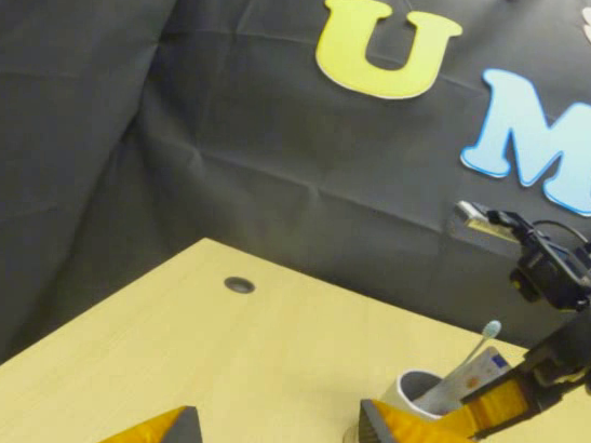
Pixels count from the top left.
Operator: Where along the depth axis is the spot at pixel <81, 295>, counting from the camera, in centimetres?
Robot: 89.1 cm
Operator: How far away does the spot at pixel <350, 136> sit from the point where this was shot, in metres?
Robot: 0.858 m
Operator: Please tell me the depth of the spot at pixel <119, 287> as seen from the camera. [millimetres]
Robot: 1032 mm
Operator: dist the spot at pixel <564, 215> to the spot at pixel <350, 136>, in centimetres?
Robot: 64.2 cm
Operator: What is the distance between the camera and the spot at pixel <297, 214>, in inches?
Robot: 35.4 in
